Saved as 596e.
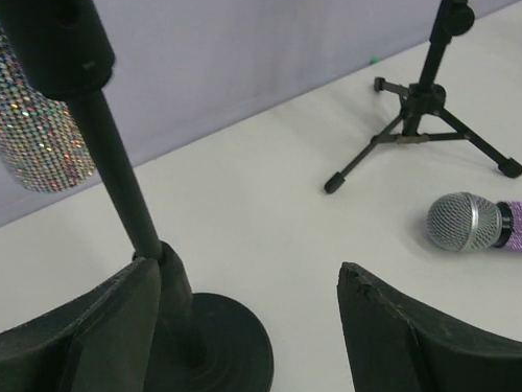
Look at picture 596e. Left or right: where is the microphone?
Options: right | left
right
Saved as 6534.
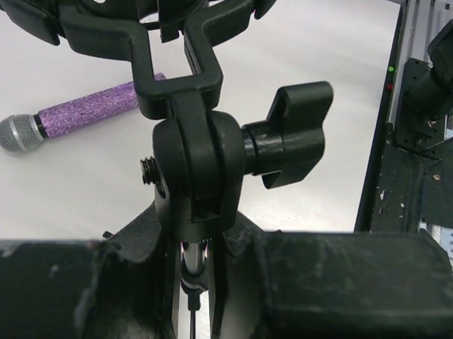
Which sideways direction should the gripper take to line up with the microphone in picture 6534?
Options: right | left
left
